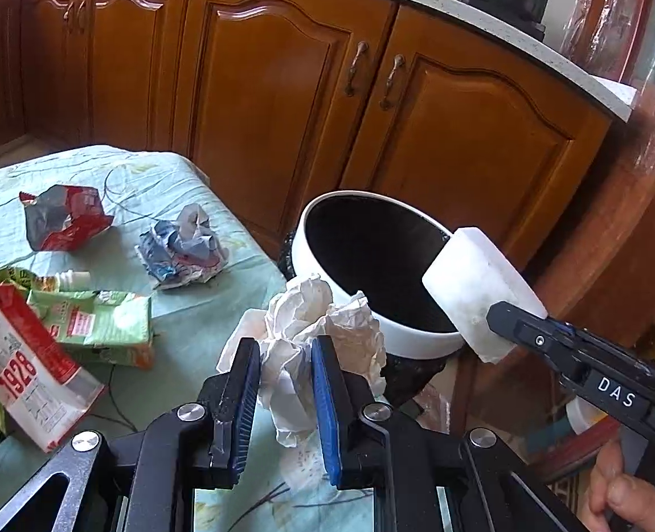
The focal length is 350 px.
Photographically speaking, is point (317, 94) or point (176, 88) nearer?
point (317, 94)

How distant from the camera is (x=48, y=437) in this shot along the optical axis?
123 mm

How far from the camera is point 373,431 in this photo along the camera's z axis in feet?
0.247

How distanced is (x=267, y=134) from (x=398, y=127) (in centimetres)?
28.7

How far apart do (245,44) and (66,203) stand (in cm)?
58.3

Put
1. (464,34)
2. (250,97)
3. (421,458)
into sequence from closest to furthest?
(421,458) → (464,34) → (250,97)

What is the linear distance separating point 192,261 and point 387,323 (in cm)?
15.0

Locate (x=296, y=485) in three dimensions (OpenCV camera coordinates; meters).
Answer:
(-0.014, 0.129, 0.179)

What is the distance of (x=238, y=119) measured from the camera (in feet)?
2.386

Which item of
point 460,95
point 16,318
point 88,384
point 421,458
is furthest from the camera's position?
point 460,95

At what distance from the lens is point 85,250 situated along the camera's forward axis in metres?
0.250

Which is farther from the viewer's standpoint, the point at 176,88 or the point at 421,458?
the point at 176,88

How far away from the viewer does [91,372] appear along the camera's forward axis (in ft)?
0.600

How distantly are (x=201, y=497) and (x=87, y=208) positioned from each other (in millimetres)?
233

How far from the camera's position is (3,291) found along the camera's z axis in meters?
0.124

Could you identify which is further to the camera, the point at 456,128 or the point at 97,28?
the point at 97,28

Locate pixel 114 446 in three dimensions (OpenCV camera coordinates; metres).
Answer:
(-0.050, 0.044, 0.065)

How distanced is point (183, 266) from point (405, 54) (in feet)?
1.784

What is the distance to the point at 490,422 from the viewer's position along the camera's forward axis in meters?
0.800

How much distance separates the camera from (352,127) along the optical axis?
0.656 m

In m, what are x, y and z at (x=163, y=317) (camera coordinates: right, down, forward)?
(-0.116, 0.037, 0.229)

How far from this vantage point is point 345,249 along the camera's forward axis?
1.367 ft

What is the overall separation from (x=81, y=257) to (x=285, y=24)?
0.581m
